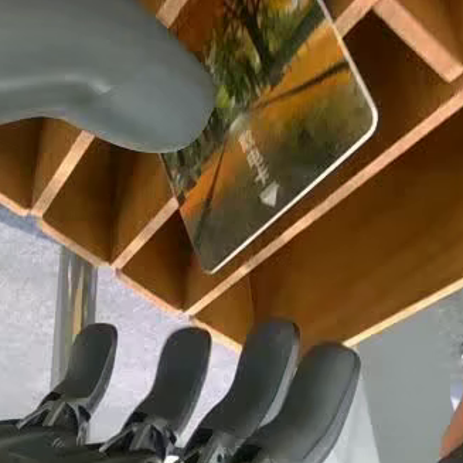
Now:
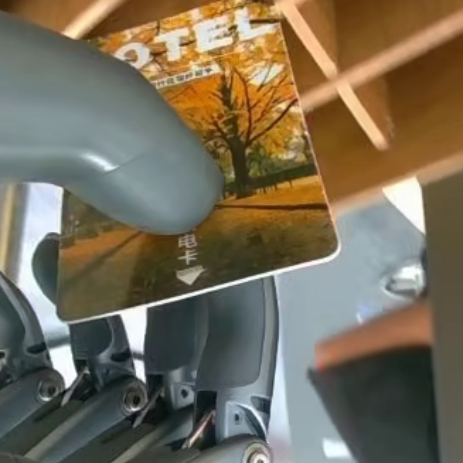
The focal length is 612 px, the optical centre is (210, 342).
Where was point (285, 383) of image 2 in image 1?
out of view
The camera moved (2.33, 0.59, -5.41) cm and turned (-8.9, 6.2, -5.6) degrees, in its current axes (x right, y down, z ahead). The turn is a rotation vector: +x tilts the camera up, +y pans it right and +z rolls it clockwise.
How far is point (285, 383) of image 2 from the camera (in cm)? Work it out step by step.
Same point in image 1: out of view, so can't triangulate
Depth by eye ≈ 109.7 cm
